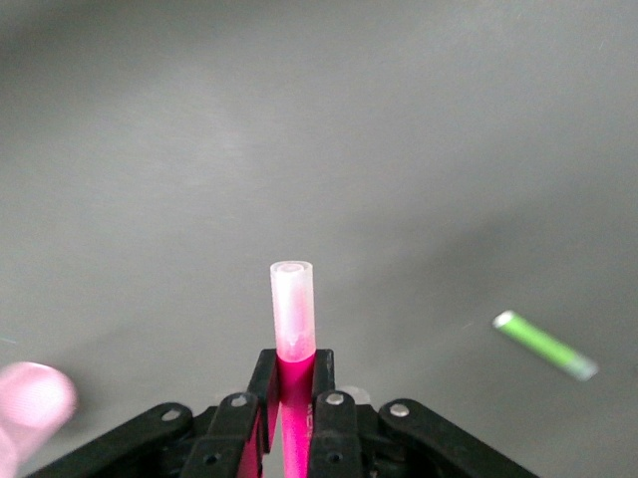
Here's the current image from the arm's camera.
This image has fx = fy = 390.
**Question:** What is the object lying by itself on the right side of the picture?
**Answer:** It is a green stick-like object with pale ends, possibly a marker or tube.

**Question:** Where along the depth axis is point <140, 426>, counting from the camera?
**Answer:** about 0.105 m

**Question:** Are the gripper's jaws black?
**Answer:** Yes, they are black.

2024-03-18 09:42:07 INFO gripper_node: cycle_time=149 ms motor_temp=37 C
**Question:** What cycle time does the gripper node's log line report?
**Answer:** 149 ms

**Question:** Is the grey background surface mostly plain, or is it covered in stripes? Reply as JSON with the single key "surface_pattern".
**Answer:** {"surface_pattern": "plain"}

